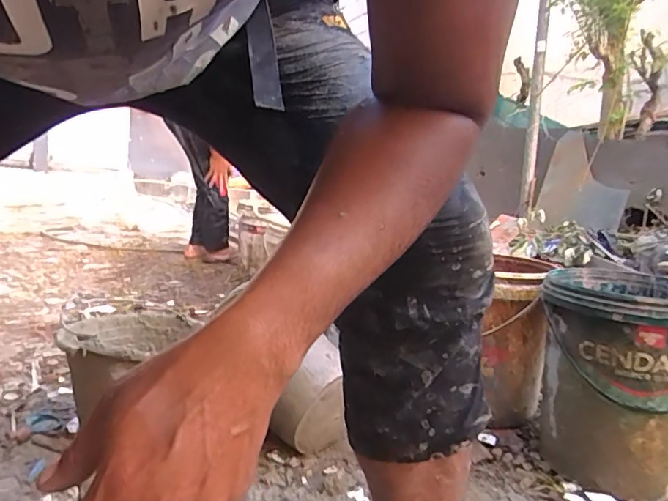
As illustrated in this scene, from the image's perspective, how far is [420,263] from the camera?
0.396m

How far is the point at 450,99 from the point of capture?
330mm

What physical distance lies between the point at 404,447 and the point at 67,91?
0.383m

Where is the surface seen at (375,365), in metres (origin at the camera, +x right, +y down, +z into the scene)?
(0.036, 0.100, 0.431)

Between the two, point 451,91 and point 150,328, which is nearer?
point 451,91

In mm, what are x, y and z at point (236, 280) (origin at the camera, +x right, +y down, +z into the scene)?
(-458, 137, 2318)

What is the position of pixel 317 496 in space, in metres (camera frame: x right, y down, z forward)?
(-0.028, 0.419, 0.849)

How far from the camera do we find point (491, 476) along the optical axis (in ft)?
3.091

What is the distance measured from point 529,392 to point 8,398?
117.6 cm

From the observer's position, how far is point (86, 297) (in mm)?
1872

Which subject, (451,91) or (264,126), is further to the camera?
(264,126)

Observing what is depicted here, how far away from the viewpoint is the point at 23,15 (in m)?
0.199

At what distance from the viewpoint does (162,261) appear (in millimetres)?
2500

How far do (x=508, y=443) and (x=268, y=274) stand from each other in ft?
3.169

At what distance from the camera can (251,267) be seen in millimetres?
2314

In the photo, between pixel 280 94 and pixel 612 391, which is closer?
pixel 280 94

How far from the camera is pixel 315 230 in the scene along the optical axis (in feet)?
0.996

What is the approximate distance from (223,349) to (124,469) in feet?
0.237

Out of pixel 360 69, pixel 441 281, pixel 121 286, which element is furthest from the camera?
pixel 121 286

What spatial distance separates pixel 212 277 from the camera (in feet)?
7.564

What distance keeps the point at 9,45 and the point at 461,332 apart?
35.3cm

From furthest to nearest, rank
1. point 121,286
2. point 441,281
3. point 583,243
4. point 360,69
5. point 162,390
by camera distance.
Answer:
point 583,243
point 121,286
point 360,69
point 441,281
point 162,390

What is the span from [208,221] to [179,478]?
2383 mm
